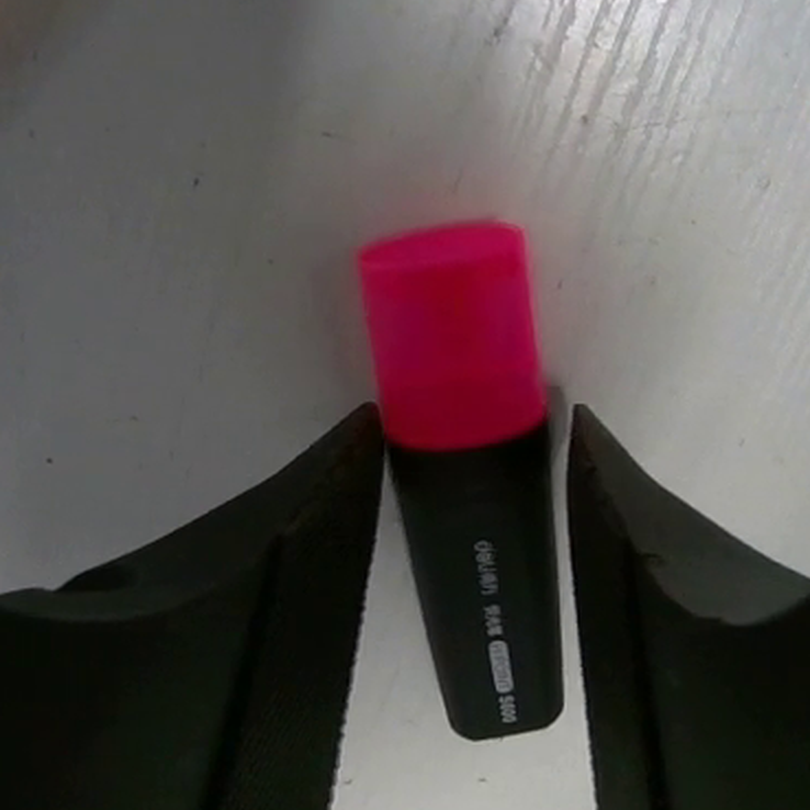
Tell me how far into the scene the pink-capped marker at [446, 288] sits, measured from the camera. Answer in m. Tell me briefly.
The camera sees the pink-capped marker at [446, 288] at a depth of 0.125 metres.
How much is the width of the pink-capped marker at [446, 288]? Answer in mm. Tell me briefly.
The estimated width of the pink-capped marker at [446, 288] is 25 millimetres.
